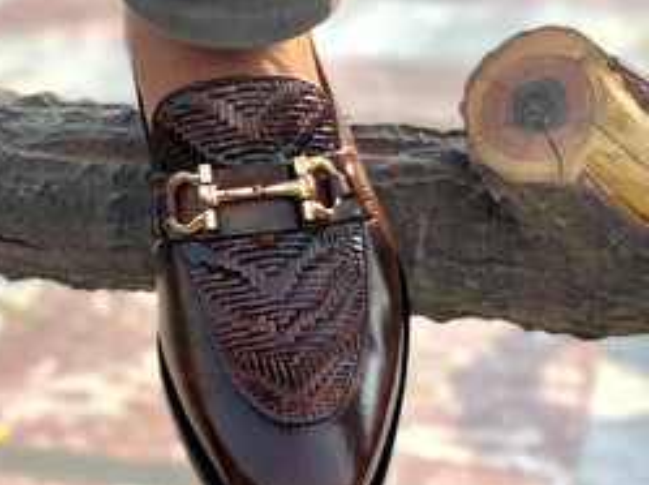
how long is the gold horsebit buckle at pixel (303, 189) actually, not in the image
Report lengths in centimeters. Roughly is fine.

7

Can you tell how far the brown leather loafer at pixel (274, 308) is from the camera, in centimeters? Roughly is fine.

108

